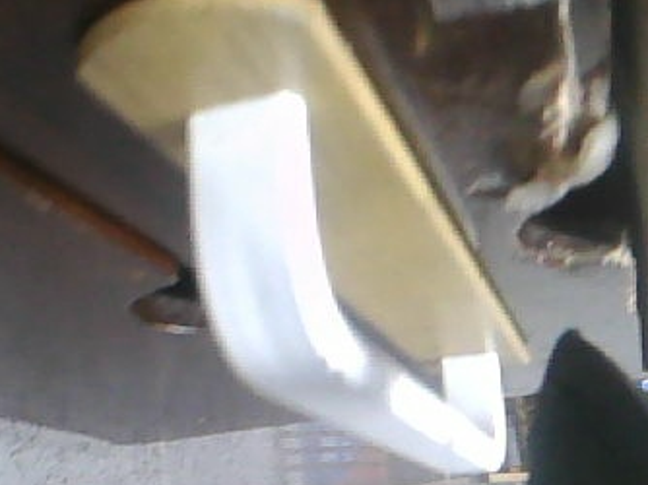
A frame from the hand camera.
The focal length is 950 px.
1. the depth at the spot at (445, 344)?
I'd say 24.1 centimeters.
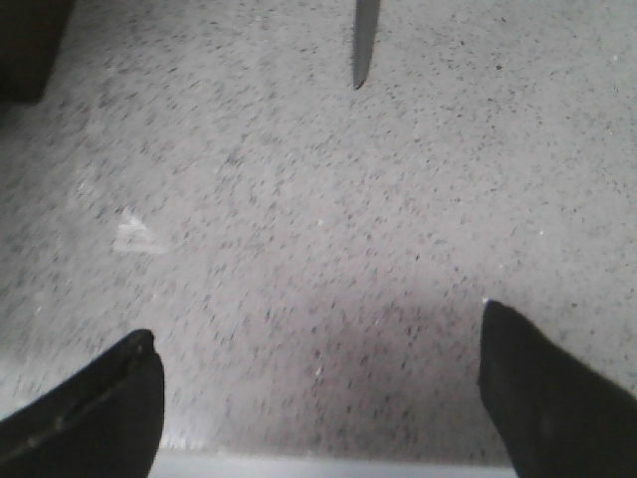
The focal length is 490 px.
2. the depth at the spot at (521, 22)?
I'd say 31.2 centimeters.
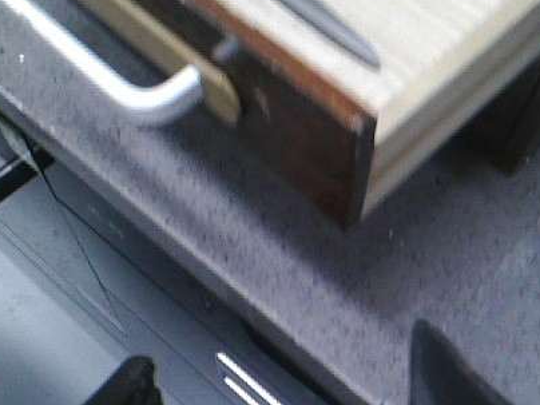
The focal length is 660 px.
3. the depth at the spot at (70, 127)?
I'd say 43.3 centimeters.
